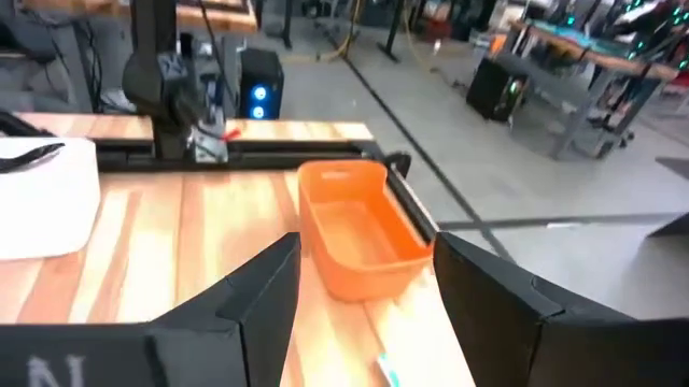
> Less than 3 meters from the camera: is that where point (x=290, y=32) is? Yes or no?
no
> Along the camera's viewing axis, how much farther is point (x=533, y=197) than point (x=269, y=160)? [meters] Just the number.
1.78
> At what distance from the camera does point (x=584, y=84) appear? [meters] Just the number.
2.88
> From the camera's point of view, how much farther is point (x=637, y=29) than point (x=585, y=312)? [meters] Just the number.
2.63
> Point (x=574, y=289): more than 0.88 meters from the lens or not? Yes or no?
yes
